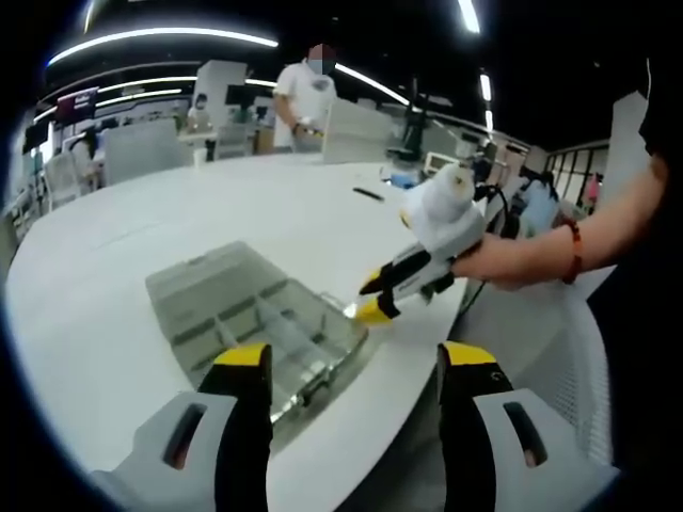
what's the real distance the point at (270, 205) to the point at (174, 234)
Reply in plain English.
Straight line: 25.8 cm.
Which object, the point at (264, 96) or the point at (458, 292), has more distance to the camera? Reply in plain English.
That's the point at (264, 96).
Is it the point at (384, 203) or the point at (270, 205) that's closer to the camera? Reply in plain English.
the point at (270, 205)
Give an estimate of the distance between the point at (264, 96) and the point at (384, 203). Reply in plain English.
About 476.2 cm, straight-line.
